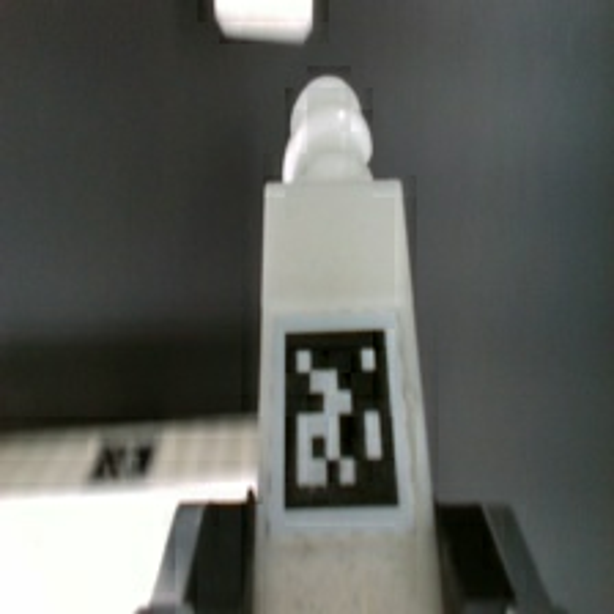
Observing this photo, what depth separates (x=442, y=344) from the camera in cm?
18.9

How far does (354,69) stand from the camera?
0.169m

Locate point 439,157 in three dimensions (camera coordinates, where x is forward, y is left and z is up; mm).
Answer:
(177, -53, 33)

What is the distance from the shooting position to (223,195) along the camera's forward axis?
17.1 centimetres

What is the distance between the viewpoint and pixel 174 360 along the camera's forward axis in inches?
6.99

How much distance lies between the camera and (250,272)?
6.93 inches

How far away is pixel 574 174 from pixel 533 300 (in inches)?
1.33

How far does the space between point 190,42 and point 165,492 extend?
3.75 inches

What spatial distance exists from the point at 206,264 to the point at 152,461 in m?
0.049

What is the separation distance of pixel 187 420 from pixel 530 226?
0.501ft

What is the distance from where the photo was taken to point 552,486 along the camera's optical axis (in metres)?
0.205

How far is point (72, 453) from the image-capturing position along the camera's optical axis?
173 mm

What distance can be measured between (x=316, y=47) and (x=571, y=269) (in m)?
0.124

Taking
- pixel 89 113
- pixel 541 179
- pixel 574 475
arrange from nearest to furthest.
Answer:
1. pixel 89 113
2. pixel 541 179
3. pixel 574 475

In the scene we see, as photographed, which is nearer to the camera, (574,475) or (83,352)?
(83,352)

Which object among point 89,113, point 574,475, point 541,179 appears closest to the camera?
point 89,113

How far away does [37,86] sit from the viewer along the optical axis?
15.7 centimetres

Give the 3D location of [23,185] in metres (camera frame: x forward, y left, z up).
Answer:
(0.162, 0.107, 0.025)

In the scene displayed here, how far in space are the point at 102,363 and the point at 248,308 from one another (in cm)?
5.9

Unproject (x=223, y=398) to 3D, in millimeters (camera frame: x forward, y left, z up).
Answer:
(182, 37, -23)

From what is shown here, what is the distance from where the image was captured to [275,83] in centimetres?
16.7

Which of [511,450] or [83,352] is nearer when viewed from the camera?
[83,352]
